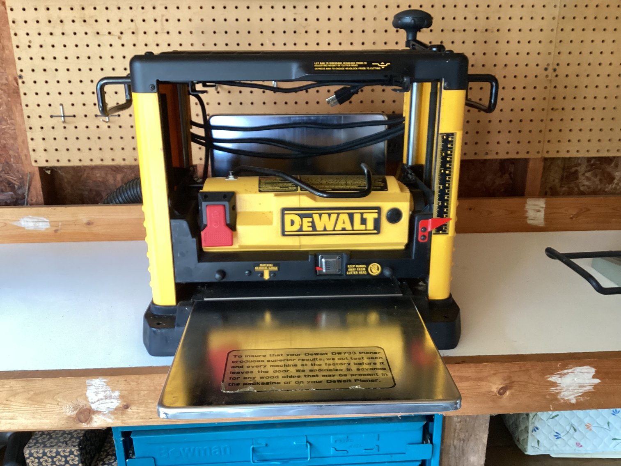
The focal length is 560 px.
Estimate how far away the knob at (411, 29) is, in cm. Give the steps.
Edges: (392, 22), (432, 22)
Physical size ≈ 6.0 cm
Size in pixels = 432 − 392 = 40 px
Depth = focal length × physical size ÷ size in pixels = 560 × 6.0 ÷ 40 = 84.0 cm
